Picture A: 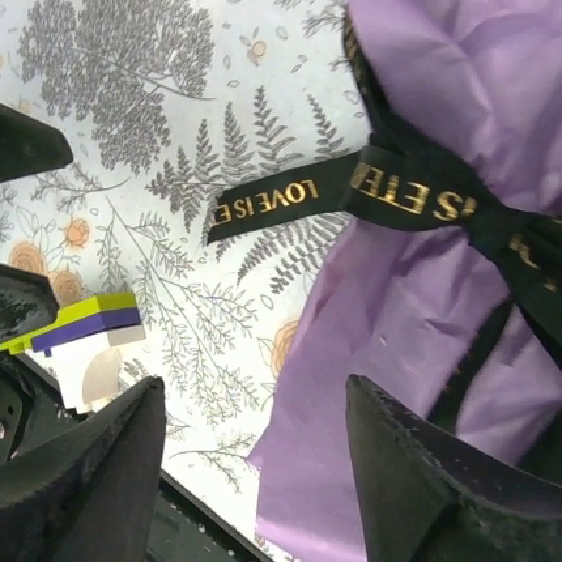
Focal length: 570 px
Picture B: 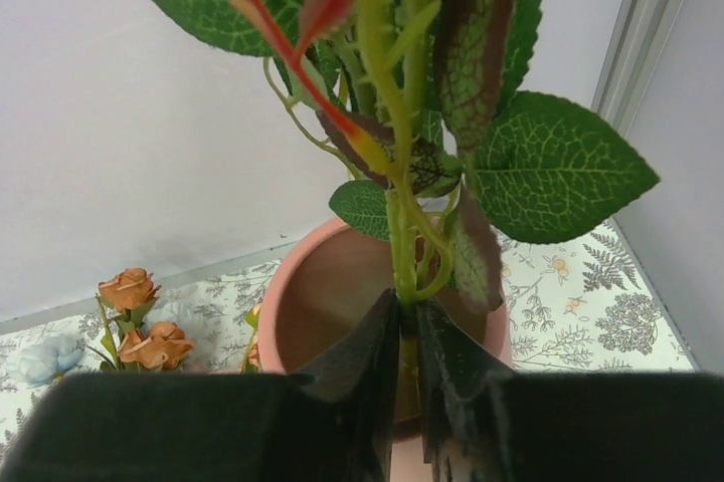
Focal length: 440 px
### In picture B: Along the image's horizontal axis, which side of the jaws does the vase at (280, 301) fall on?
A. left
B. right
A

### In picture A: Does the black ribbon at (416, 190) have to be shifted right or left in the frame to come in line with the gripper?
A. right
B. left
B

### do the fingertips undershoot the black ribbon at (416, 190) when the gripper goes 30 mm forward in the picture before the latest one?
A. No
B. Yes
B

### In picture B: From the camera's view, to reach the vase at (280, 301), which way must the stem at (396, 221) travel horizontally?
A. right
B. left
B

